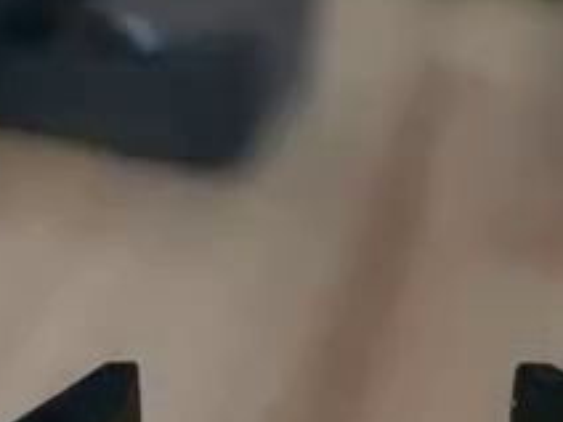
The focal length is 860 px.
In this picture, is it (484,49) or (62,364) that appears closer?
(62,364)

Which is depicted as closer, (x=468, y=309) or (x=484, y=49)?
(x=468, y=309)

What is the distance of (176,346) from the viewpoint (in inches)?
13.67

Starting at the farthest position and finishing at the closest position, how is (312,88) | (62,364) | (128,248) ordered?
1. (312,88)
2. (128,248)
3. (62,364)

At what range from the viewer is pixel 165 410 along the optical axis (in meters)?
0.323

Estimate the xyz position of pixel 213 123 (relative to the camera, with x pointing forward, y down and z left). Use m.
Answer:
(0.404, -0.040, 0.032)

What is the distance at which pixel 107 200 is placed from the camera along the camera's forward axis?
16.55 inches

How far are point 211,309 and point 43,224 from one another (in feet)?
0.333

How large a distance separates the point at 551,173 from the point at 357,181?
94mm

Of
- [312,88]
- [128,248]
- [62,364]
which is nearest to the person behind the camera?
[62,364]

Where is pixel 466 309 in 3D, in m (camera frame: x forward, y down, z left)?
(0.357, 0.041, -0.076)

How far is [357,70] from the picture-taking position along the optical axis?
50.1cm

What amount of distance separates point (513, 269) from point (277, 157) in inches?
5.25

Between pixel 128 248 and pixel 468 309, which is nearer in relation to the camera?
pixel 468 309

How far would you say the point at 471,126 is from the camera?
0.455m

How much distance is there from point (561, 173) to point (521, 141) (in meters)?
0.030

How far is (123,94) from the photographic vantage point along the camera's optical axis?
40.7 centimetres

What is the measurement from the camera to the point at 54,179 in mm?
435

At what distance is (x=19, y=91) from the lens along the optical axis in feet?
1.417

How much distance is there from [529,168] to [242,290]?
15.9cm

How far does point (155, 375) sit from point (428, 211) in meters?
0.151

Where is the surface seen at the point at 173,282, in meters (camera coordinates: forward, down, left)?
(0.375, 0.032, 0.047)

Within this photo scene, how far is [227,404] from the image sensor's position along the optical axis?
0.324 metres
